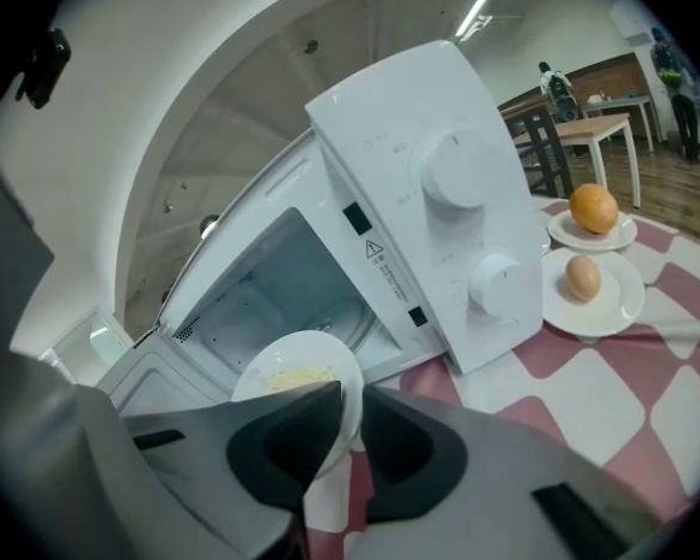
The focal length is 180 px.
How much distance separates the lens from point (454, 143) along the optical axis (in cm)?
6.8

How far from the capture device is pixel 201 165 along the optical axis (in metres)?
2.448

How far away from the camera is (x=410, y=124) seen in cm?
7.4

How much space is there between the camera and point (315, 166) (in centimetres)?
11.1

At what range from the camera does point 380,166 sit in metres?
0.085

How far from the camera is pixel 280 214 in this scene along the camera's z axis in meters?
0.129

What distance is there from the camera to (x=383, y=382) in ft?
0.673

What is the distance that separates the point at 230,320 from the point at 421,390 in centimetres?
36.0

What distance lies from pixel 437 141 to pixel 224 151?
13.798 feet

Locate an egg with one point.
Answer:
[582,277]

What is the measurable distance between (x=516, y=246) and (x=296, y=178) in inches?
6.09

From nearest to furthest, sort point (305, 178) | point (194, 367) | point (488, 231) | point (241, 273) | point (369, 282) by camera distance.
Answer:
point (488, 231), point (305, 178), point (369, 282), point (194, 367), point (241, 273)

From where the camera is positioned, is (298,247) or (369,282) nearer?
(369,282)

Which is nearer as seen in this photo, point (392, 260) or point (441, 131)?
point (441, 131)

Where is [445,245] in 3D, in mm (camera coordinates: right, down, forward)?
(56, -21, 99)

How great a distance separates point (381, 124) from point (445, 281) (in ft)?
0.319

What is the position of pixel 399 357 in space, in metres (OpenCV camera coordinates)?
(0.054, 0.084, 0.183)

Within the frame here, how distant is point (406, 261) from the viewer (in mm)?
107
